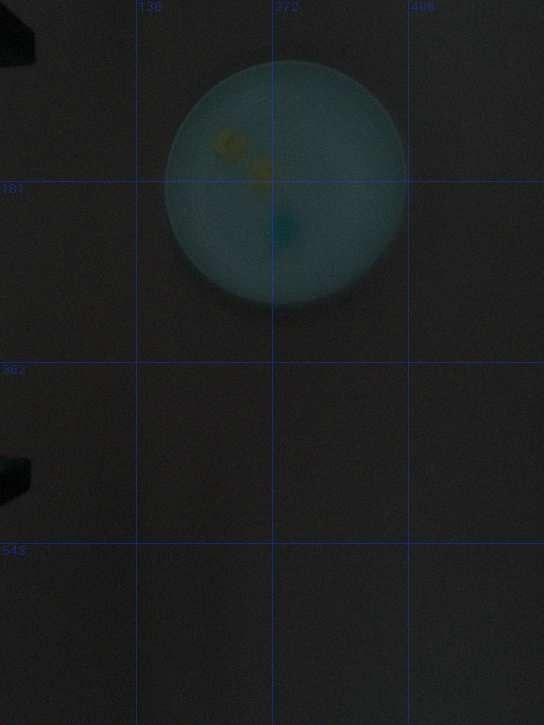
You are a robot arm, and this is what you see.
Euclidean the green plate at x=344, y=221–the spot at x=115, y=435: 0.274 meters
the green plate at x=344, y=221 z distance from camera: 0.542 meters
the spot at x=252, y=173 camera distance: 0.550 meters
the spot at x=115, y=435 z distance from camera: 0.592 meters
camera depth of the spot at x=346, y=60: 0.540 meters
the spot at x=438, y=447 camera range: 0.550 meters
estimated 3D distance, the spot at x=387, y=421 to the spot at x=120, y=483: 0.240 meters
